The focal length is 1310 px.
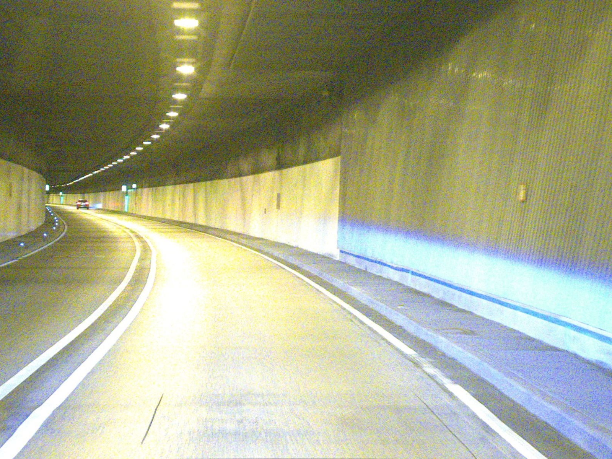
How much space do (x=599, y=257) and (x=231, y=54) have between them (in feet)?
63.1

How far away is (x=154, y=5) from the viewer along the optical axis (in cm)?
2241

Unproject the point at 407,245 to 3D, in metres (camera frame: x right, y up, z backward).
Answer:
(1.86, -0.29, -23.87)

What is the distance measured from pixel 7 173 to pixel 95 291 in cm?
1941

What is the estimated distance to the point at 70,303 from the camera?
19654 millimetres

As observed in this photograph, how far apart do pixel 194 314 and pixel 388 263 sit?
9180mm

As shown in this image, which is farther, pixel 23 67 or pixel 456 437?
pixel 23 67

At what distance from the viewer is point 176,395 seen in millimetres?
10389

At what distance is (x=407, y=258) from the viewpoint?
23.8 m

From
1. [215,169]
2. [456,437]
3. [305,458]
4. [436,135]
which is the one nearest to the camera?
[305,458]

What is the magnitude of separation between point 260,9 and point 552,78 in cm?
973

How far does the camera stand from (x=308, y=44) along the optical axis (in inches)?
1069

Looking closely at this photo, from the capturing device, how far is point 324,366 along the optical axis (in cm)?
1222

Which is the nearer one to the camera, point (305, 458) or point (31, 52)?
point (305, 458)

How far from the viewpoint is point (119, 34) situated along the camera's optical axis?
83.8ft

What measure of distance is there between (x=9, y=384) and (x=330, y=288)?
12.9 metres

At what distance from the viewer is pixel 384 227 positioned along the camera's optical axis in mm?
26827

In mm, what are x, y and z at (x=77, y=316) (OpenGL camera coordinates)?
(-3035, -1153, -17392)

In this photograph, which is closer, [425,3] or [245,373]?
[245,373]

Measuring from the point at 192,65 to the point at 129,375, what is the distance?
1971 centimetres

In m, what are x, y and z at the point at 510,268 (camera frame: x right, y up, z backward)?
(2.42, -0.46, -15.58)

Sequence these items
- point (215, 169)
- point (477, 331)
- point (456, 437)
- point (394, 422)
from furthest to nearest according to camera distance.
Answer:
point (215, 169) → point (477, 331) → point (394, 422) → point (456, 437)

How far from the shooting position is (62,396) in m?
10.4
